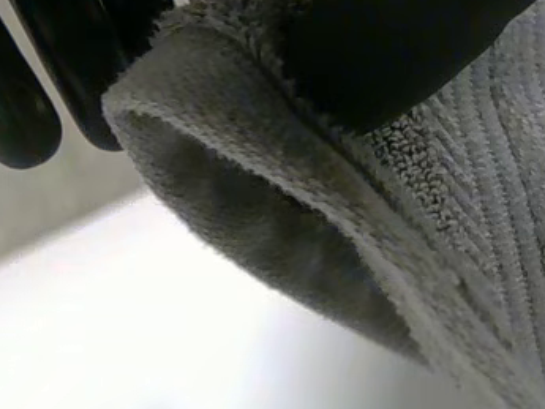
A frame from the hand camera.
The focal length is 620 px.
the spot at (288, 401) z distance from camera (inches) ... 13.5
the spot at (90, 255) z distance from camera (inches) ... 24.4
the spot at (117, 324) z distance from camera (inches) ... 18.4
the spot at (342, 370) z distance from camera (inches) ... 13.9
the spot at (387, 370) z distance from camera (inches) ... 13.6
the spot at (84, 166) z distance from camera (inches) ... 28.6
